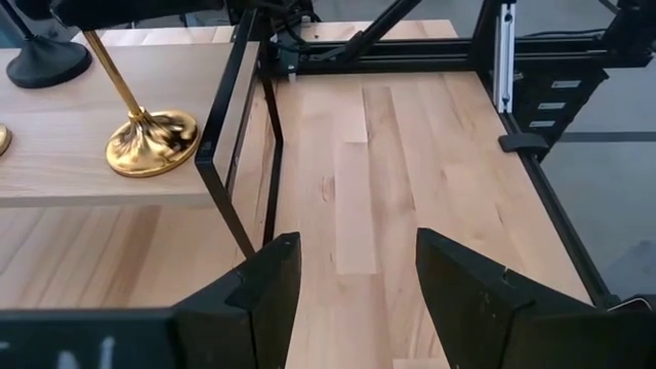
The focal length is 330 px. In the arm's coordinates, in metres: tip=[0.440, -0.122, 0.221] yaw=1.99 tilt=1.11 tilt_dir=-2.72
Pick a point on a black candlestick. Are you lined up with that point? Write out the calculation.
Black candlestick: pixel (51, 62)
Spot straight below the gripper: below the image
Gap right in the image ≈ -0.266 m
Gap up in the image ≈ 0.228 m
Image right, in the arm's axes = (cos(yaw), sin(yaw)) = (cos(1.99), sin(1.99)) = (-0.407, 0.913)
Image up, in the arm's axes = (-sin(yaw), cos(yaw)) = (-0.913, -0.407)
Move = gap right × image right + gap up × image up = -0.266 × (-0.407, 0.913) + 0.228 × (-0.913, -0.407) = (-0.100, -0.336) m
Goal = tip + move = (0.440, -0.122) + (-0.100, -0.336) = (0.340, -0.458) m
Length of the move = √((-0.100)² + (-0.336)²) = 0.351 m
Lined up (within 0.02 m)? 0.351 ≥ 0.02, so no
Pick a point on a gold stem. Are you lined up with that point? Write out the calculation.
Gold stem: pixel (92, 37)
Spot straight below the gripper: below the image
Gap right in the image ≈ -0.141 m
Gap up in the image ≈ 0.122 m
Image right, in the arm's axes = (cos(yaw), sin(yaw)) = (cos(1.99), sin(1.99)) = (-0.407, 0.913)
Image up, in the arm's axes = (-sin(yaw), cos(yaw)) = (-0.913, -0.407)
Move = gap right × image right + gap up × image up = -0.141 × (-0.407, 0.913) + 0.122 × (-0.913, -0.407) = (-0.054, -0.178) m
Goal = tip + move = (0.440, -0.122) + (-0.054, -0.178) = (0.386, -0.300) m
Length of the move = √((-0.054)² + (-0.178)²) = 0.186 m
Lined up (within 0.02 m)? 0.186 ≥ 0.02, so no
